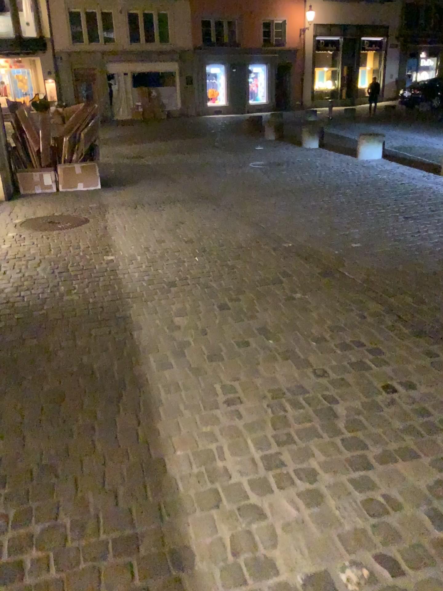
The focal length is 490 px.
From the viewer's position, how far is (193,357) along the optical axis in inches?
105

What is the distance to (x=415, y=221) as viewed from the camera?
16.3 feet

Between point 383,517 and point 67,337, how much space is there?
198 centimetres

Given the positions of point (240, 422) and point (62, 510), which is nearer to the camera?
point (62, 510)

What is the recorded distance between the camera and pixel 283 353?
269 cm

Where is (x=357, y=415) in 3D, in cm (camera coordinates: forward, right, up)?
(216, 61, -56)

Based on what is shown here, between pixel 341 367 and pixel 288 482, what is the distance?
2.93ft

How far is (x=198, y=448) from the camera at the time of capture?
1981 millimetres

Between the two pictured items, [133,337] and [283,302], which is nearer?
[133,337]

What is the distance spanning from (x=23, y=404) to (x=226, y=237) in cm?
285

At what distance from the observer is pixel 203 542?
1562 mm

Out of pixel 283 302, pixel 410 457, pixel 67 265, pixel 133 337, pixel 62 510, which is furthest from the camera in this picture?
pixel 67 265

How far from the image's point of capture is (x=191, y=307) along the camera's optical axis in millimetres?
3283

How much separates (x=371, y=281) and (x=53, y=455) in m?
2.57

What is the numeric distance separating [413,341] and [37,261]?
3101 millimetres

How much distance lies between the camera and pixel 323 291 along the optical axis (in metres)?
3.52

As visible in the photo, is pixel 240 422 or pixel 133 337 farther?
pixel 133 337

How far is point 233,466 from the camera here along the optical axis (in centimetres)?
188

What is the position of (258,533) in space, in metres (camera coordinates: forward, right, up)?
(1.59, 0.12, -0.79)

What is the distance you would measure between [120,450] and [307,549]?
0.82 meters

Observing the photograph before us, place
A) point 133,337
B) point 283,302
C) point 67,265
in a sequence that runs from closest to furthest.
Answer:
point 133,337 < point 283,302 < point 67,265

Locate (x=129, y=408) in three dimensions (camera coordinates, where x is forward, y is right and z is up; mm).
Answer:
(2234, -417, -546)

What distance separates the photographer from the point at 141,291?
140 inches
